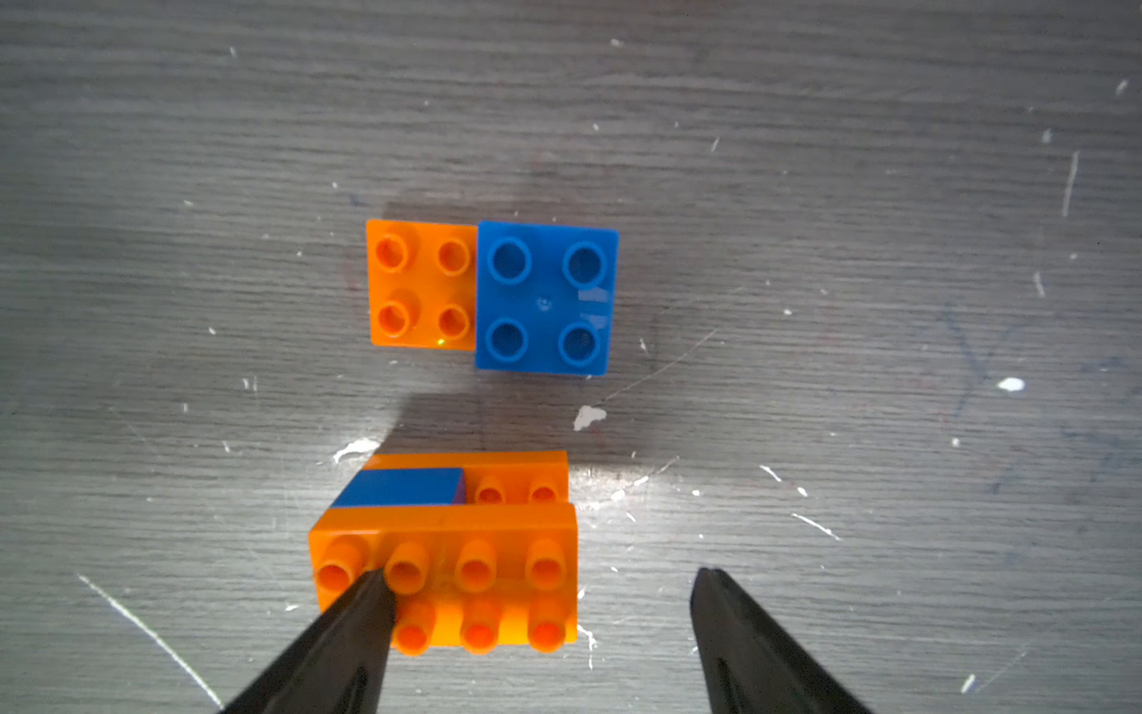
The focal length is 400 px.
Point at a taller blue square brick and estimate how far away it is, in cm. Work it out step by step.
Location: (548, 296)
Opposite edges: (476, 295), (613, 303)
Apparent size = sqrt((613 - 476)^2 + (303 - 295)^2) = 137 px
Actual size ≈ 3.0 cm
Depth = focal length * actual size / apparent size = 400 * 3.0 / 137 = 8.8 cm
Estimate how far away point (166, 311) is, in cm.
11.7
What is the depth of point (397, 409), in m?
0.125
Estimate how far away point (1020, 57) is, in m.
0.105
